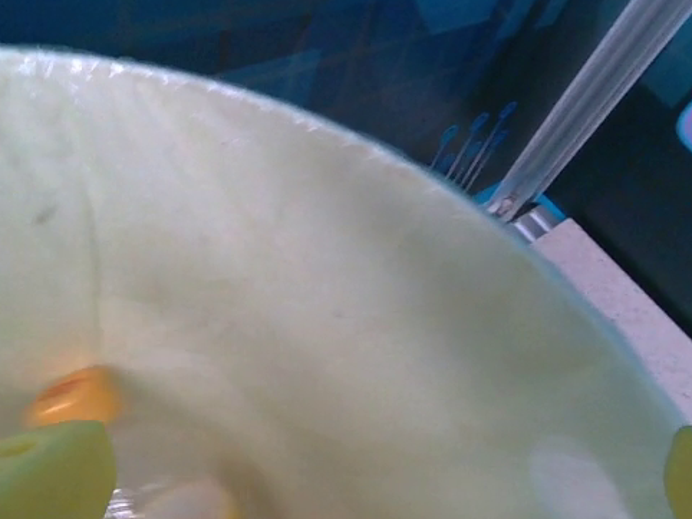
the bin at pixel (282, 307) sideways distance from gripper: 3.5 cm to the left.
the bin at pixel (282, 307) distance along gripper axis: 8.6 cm.
